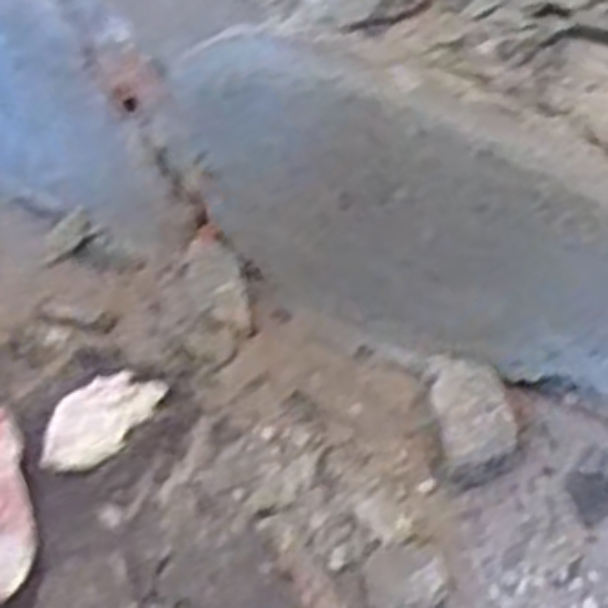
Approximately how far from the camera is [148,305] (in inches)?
24.67

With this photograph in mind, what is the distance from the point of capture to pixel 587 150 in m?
0.445

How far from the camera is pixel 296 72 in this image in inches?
19.54

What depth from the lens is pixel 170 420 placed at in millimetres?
570

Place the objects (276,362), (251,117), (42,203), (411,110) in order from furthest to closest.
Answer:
1. (42,203)
2. (276,362)
3. (251,117)
4. (411,110)

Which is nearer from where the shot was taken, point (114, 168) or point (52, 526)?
point (52, 526)

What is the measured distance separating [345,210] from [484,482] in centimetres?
13.8

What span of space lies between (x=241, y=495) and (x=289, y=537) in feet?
0.105

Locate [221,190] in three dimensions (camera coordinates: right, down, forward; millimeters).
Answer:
(-41, -57, 599)

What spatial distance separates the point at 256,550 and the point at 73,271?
0.196 meters

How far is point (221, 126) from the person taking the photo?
0.554 metres

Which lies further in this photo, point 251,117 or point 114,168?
point 114,168

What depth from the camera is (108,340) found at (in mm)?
607

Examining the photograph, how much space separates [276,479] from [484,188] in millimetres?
164

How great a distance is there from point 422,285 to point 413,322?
2.9 centimetres

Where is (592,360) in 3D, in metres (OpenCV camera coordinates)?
(0.129, 0.025, 0.526)

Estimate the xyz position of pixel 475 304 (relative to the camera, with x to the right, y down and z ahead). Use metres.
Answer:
(0.079, 0.000, 0.545)

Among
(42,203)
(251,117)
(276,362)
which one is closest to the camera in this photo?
(251,117)

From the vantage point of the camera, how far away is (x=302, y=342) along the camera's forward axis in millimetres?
597

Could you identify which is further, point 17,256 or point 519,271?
point 17,256

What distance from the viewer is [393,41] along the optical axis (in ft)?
1.573

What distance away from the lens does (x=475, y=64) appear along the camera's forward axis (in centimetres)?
46.8

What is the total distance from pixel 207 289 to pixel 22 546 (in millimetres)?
161
